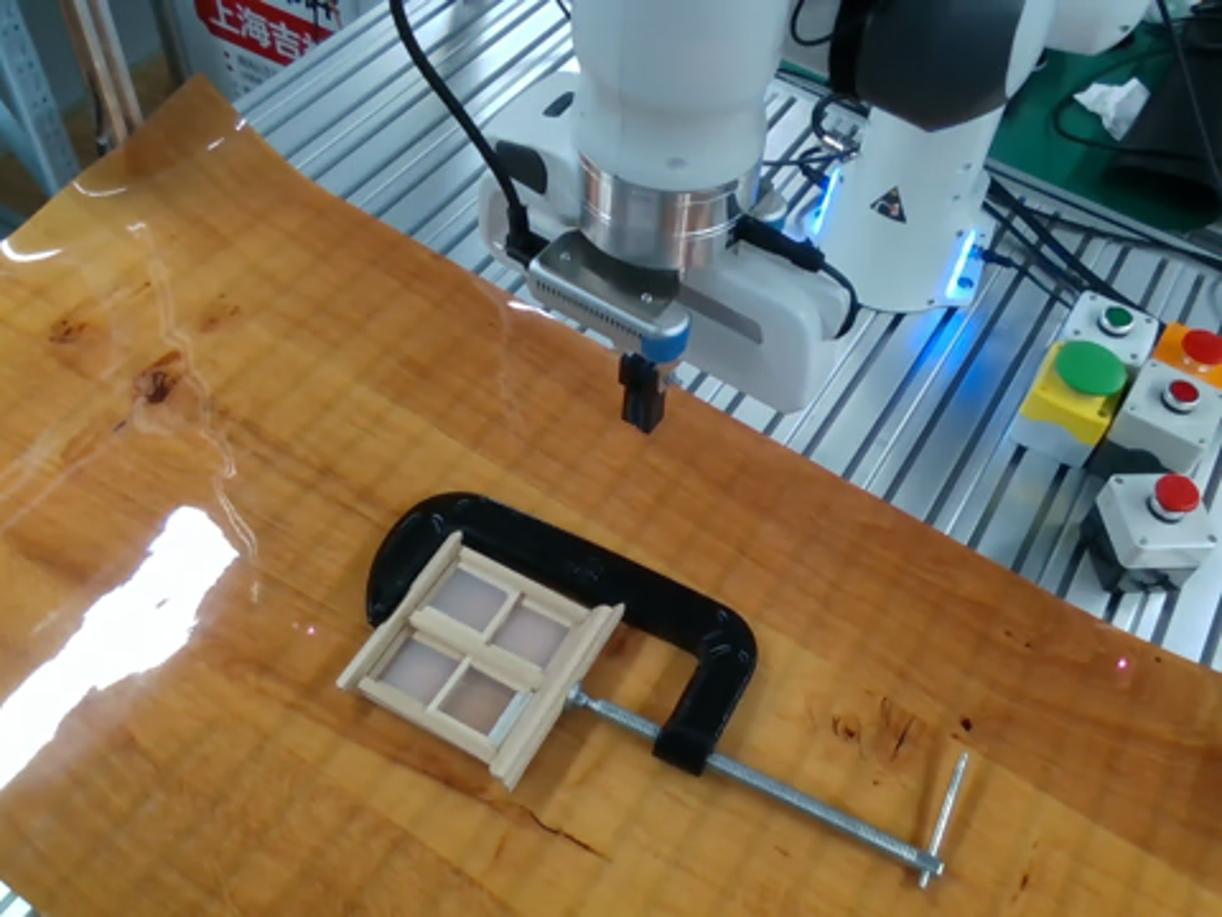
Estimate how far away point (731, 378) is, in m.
0.583
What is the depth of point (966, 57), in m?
0.467
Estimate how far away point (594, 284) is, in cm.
59.2
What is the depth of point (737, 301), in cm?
54.2
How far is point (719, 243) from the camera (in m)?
0.526
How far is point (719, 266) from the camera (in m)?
0.542
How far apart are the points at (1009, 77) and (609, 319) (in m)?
0.233
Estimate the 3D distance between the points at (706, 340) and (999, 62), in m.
0.189
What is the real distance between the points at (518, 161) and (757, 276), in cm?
12.3
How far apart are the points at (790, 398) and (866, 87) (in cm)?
15.1
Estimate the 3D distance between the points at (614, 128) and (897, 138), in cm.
57.6
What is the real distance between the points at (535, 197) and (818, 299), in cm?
14.7
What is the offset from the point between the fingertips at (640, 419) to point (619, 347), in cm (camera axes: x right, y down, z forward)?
-0.8, -3.8, -5.2
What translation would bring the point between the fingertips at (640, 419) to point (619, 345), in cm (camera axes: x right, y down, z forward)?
-0.8, -3.9, -5.3
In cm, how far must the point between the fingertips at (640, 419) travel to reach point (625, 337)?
6.6
